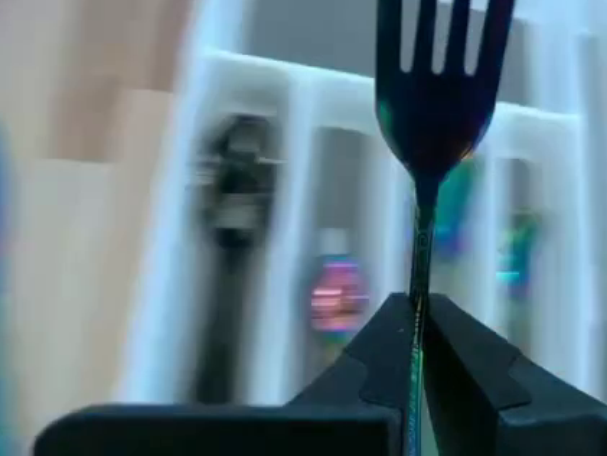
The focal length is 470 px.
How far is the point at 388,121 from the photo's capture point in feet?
0.316

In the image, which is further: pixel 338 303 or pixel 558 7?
pixel 558 7

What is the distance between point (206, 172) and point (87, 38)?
13.4 cm

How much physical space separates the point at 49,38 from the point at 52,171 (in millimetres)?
88

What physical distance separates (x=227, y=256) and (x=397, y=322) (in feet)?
0.642

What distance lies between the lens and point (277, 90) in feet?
0.925

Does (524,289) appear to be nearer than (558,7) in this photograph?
Yes

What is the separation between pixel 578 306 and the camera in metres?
0.282

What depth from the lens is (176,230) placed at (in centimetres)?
23.9

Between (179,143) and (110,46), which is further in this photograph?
(110,46)

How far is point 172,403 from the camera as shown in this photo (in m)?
0.245

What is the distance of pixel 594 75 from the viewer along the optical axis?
335mm

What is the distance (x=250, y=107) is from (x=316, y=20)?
3.53 inches

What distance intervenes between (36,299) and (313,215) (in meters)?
0.157

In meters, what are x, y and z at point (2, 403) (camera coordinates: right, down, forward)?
(-0.150, 0.088, 0.251)

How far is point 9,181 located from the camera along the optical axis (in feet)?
0.932

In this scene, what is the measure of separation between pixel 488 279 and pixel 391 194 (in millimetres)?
81

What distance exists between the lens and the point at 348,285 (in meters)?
0.266

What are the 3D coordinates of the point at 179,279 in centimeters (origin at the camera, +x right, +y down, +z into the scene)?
(-6.1, 2.6, 24.3)

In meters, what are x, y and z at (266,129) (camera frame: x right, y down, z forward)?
(-0.020, -0.055, 0.265)

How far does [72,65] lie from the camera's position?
1.009 ft
